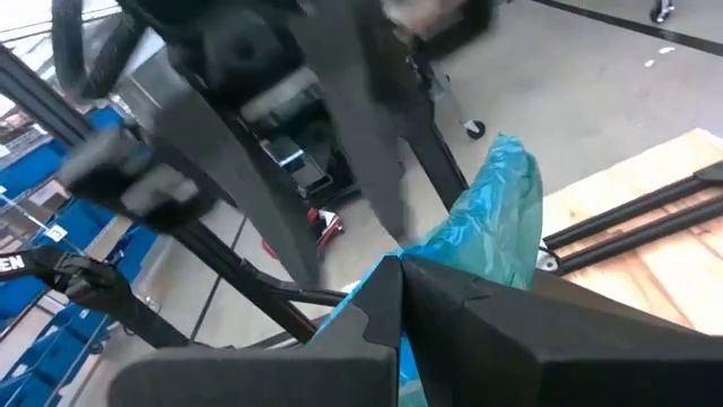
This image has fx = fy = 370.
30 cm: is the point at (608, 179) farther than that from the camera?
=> yes
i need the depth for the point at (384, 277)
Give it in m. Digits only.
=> 0.09
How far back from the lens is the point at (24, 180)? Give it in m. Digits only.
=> 2.87
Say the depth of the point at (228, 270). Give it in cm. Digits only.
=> 57
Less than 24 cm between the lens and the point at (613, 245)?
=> no
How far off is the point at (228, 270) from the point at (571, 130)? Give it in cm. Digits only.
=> 210
